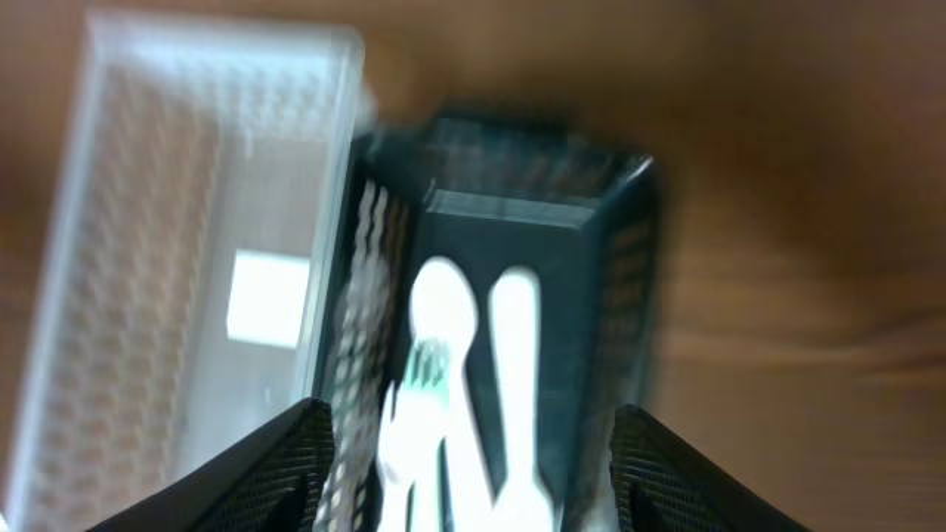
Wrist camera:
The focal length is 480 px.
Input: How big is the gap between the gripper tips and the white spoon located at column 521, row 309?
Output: 0.164 metres
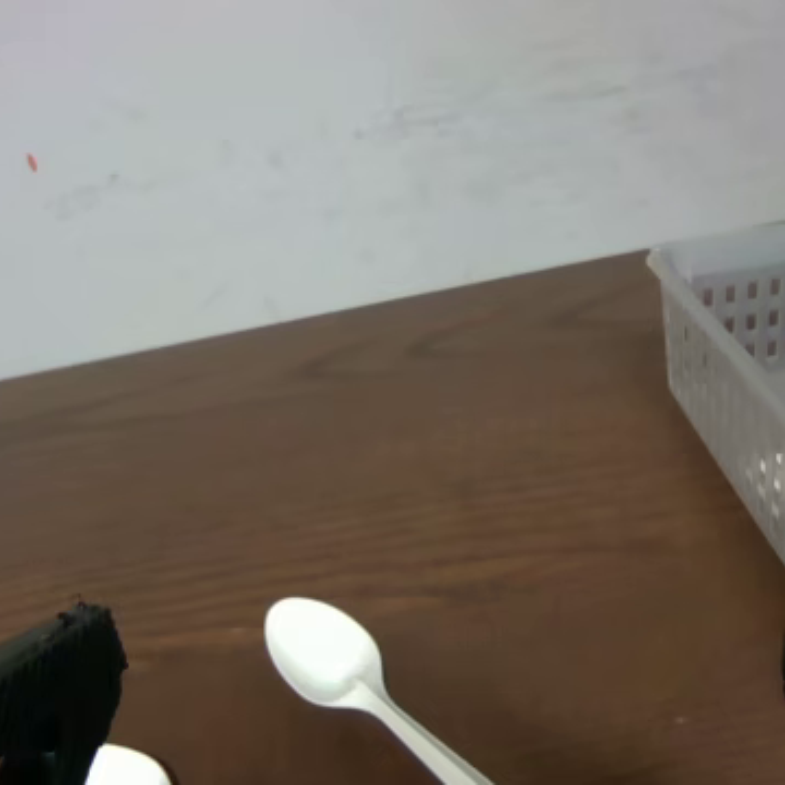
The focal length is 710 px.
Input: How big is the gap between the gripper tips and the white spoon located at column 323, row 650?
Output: 0.222 metres
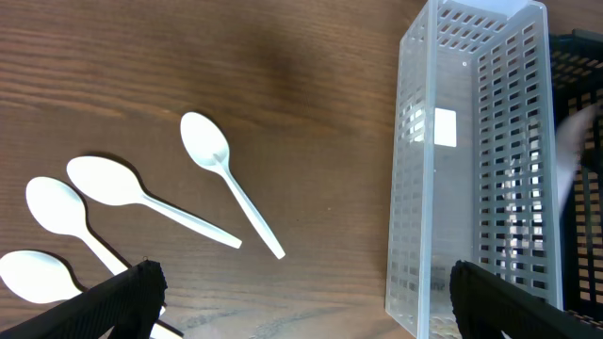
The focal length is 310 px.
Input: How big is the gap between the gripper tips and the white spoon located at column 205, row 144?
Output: 0.239 metres
